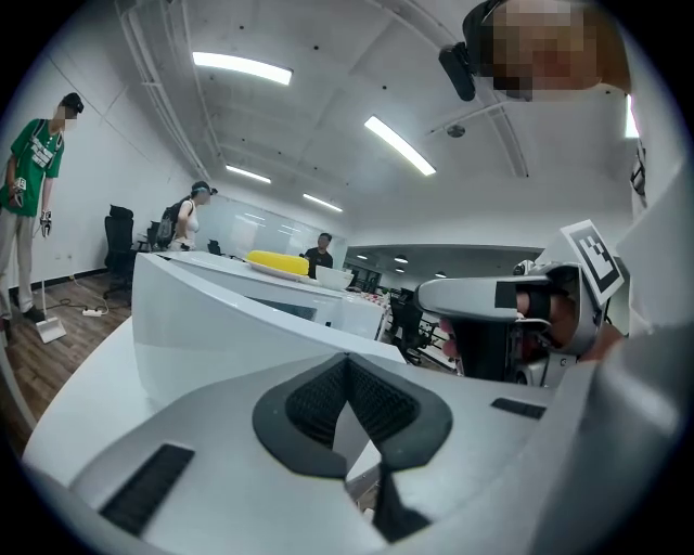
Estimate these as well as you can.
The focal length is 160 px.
Q: quick q: the surface at column 333, row 193 farther from cam than the surface at column 233, row 220?
Options: Yes | No
A: Yes
Q: In this image, which is closer: the surface at column 232, row 183 or the surface at column 259, row 258?
Options: the surface at column 259, row 258 | the surface at column 232, row 183
A: the surface at column 259, row 258
Q: Camera distance of the surface at column 380, row 228?
Options: 4.67 m | 2.76 m | 7.89 m | 1.63 m
A: 4.67 m
